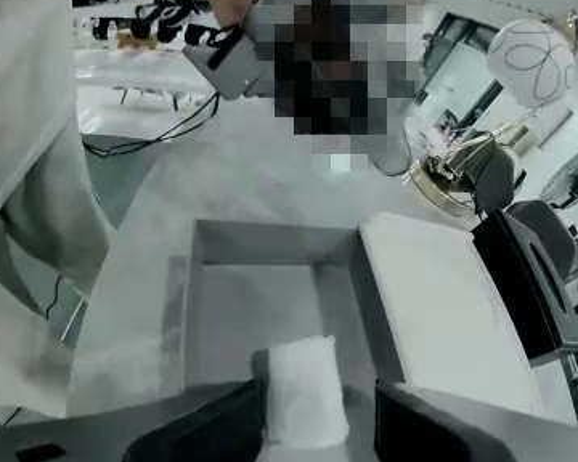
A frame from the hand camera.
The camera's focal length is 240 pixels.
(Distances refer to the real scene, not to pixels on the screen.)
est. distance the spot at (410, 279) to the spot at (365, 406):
10.0 cm
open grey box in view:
Yes
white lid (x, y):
(451, 315)
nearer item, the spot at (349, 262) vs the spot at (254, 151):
The spot at (349, 262)
